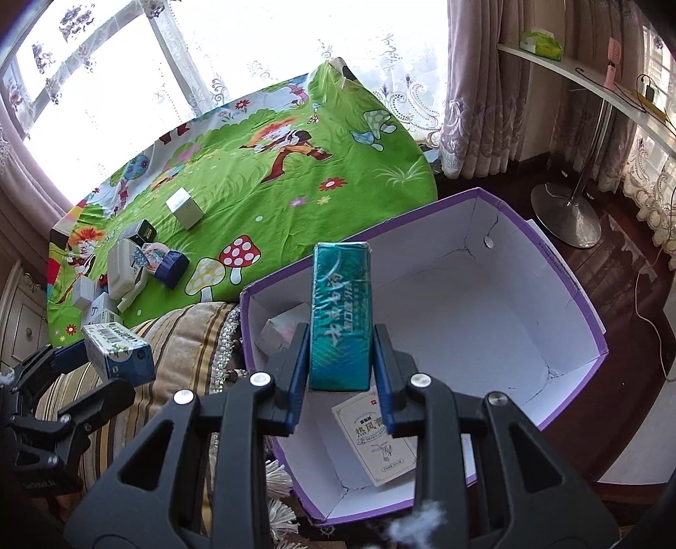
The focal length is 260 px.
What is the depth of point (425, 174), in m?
0.310
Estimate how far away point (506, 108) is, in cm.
75.4
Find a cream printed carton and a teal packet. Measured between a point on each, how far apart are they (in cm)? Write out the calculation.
Cream printed carton: pixel (374, 441), depth ≈ 20.3 cm
Teal packet: pixel (341, 316), depth ≈ 10.9 cm
Offset in the image plane ≈ 15.1 cm
Depth offset = 20.3 - 10.9 = 9.4 cm
Total distance = √(offset in the image plane² + depth offset²) = √(15.1² + 9.4²) = 17.8 cm
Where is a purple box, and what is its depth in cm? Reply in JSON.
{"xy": [562, 270], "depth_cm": 19.0}
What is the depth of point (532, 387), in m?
0.228
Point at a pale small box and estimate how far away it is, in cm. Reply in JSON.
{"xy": [281, 332], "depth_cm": 23.5}
